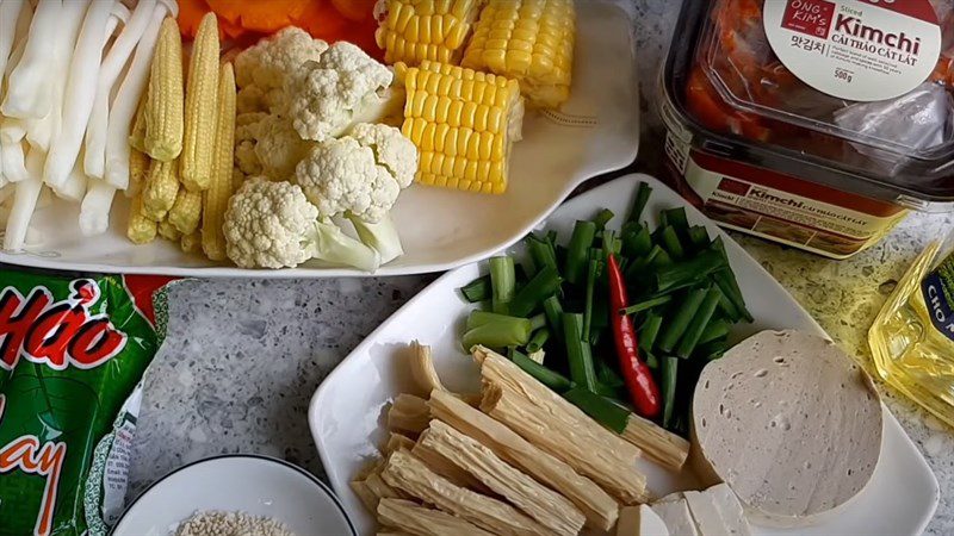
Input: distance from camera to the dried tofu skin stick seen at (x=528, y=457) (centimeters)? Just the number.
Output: 61.8
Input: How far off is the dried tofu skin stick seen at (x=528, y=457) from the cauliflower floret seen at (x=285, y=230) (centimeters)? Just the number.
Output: 14.3
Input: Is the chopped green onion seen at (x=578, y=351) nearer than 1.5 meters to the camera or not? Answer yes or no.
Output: Yes
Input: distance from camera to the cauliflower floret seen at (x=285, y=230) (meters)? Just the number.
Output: 0.626
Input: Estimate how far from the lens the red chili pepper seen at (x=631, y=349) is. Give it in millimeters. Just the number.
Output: 645
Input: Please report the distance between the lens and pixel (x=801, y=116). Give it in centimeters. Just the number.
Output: 60.0
